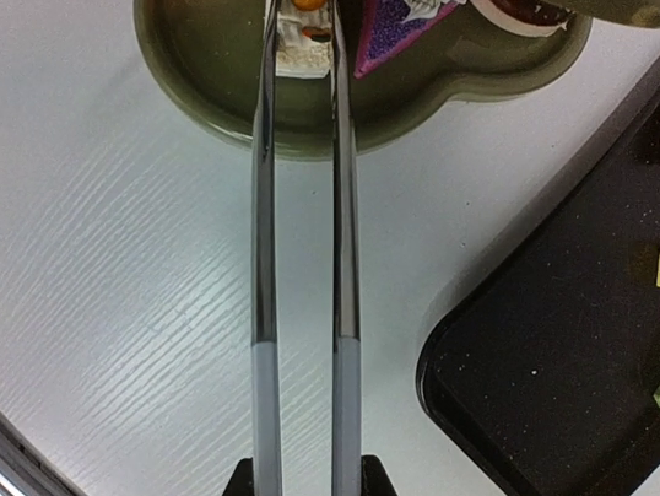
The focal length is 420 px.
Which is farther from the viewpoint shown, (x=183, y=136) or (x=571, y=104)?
(x=571, y=104)

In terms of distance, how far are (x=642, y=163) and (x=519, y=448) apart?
19.9 centimetres

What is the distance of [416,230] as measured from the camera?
205 mm

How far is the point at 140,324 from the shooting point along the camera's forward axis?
0.196 m

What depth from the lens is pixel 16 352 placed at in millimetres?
189

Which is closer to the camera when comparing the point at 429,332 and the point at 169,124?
the point at 169,124

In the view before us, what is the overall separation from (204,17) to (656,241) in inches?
11.83

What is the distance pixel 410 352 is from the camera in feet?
0.702

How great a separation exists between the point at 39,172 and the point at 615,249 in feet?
1.083

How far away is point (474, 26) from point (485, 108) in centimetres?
4.3

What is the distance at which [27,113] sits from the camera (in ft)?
0.567

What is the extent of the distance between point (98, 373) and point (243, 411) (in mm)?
82

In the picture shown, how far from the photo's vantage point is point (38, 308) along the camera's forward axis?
0.615 feet

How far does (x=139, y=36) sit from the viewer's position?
16.4 centimetres

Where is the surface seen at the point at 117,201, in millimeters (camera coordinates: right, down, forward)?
(-103, -23, 186)

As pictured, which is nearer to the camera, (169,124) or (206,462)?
(169,124)

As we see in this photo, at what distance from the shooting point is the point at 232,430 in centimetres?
20.9

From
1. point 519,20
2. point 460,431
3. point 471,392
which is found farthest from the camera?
point 471,392

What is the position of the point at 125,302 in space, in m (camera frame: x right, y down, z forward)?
(-0.102, 0.027, 0.193)

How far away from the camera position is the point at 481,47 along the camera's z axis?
187mm

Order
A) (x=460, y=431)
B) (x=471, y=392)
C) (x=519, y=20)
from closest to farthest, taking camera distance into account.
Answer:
(x=519, y=20) → (x=460, y=431) → (x=471, y=392)

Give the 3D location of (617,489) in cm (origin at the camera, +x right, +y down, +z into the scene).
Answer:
(22.7, 18.4, 23.8)

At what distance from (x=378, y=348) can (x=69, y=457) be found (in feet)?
0.653
